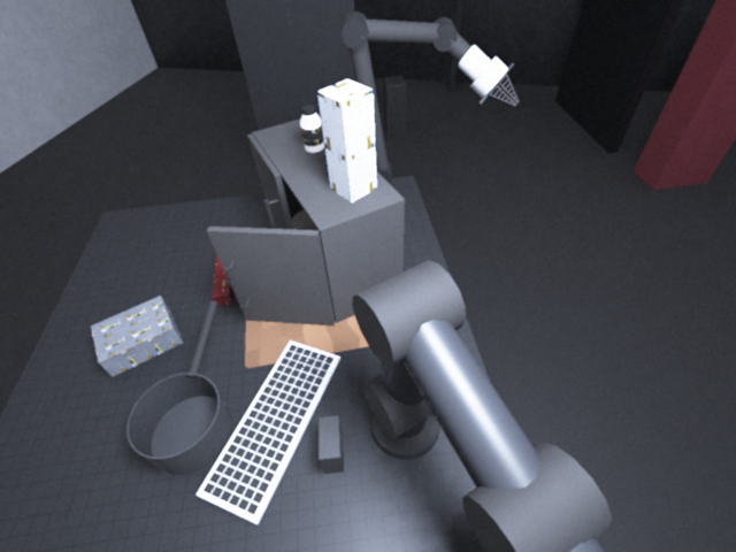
Between the box near (135, 336) and the spot at pixel (355, 484), the one that lies farther from the camera is the box near (135, 336).
The scene depth at the spot at pixel (590, 533) is 43 cm.
The spot at pixel (587, 400) appears at a camera distance of 160 cm.
The pot near (182, 416) is at a depth of 87 cm.
Comparing the spot at pixel (476, 335) with the keyboard near (269, 432), the object at greater depth is the spot at pixel (476, 335).
The photo places the spot at pixel (50, 312) at a depth of 205 cm.
Between the box near (135, 336) and the pot near (182, 416), the distance is 23 cm.
